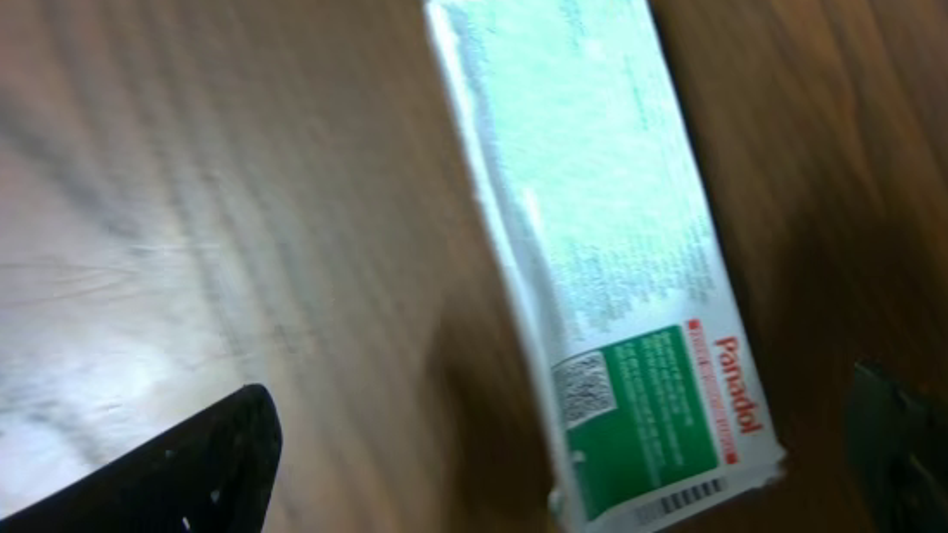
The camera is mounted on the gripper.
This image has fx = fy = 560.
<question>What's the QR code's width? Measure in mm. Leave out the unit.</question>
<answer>11</answer>
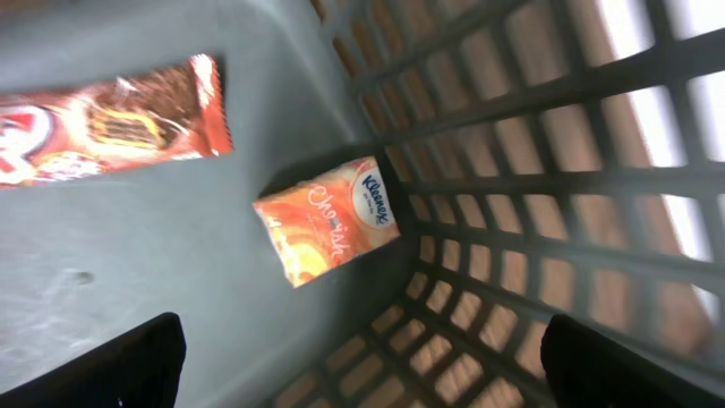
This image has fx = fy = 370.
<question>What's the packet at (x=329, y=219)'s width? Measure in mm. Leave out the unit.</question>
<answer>72</answer>
